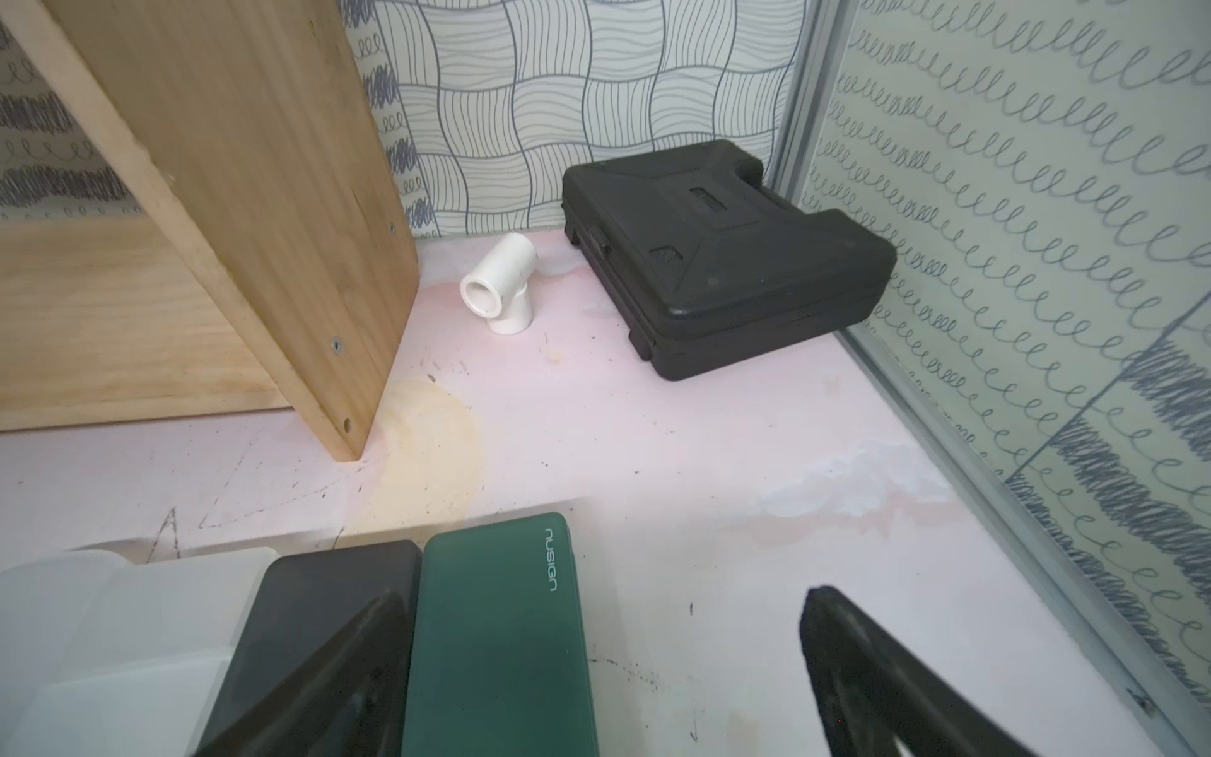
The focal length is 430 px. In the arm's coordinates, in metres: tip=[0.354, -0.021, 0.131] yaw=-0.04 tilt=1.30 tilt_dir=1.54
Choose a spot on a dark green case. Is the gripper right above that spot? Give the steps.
Dark green case: pixel (498, 682)
Where the gripper would land: (604, 731)
Gap right in the picture ≈ -0.041 m
Gap up in the picture ≈ 0.010 m
Picture right, in the arm's axes = (cos(yaw), sin(yaw)) = (cos(-0.04), sin(-0.04)) = (0.999, -0.040)
Picture up, in the arm's axes = (-sin(yaw), cos(yaw)) = (0.040, 0.999)
Move = gap right × picture right + gap up × picture up = -0.041 × (0.999, -0.040) + 0.010 × (0.040, 0.999) = (-0.041, 0.012) m
New position = tip + move = (0.354, -0.021) + (-0.041, 0.012) = (0.313, -0.009) m
Distance to move = √((-0.041)² + 0.012²) = 0.043 m
Lined up (within 0.02 m)? 0.043 ≥ 0.02, so no
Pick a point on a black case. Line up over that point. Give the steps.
Black case: pixel (729, 277)
Where the gripper would land: (604, 731)
Gap right in the picture ≈ 0.081 m
Gap up in the picture ≈ 0.208 m
Picture right, in the arm's axes = (cos(yaw), sin(yaw)) = (cos(-0.04), sin(-0.04)) = (0.999, -0.040)
Picture up, in the arm's axes = (-sin(yaw), cos(yaw)) = (0.040, 0.999)
Move = gap right × picture right + gap up × picture up = 0.081 × (0.999, -0.040) + 0.208 × (0.040, 0.999) = (0.089, 0.205) m
New position = tip + move = (0.354, -0.021) + (0.089, 0.205) = (0.443, 0.184) m
Distance to move = √(0.089² + 0.205²) = 0.223 m
Lined up before the move (within 0.02 m)? 0.223 ≥ 0.02, so no
